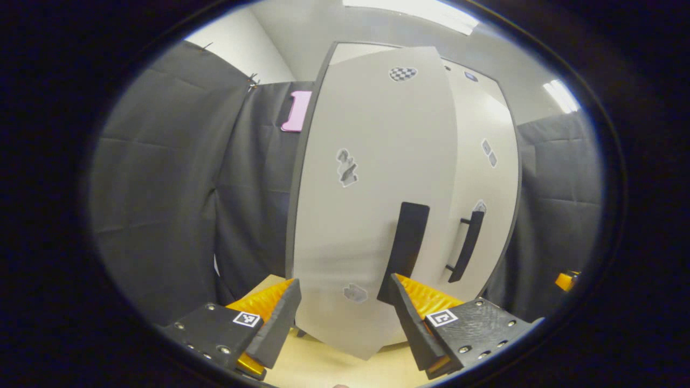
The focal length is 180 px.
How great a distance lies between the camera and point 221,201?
562 millimetres

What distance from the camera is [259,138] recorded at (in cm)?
55.6

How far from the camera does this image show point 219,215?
0.565 m

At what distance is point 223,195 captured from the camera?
562 millimetres

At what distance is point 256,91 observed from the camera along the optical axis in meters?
0.547
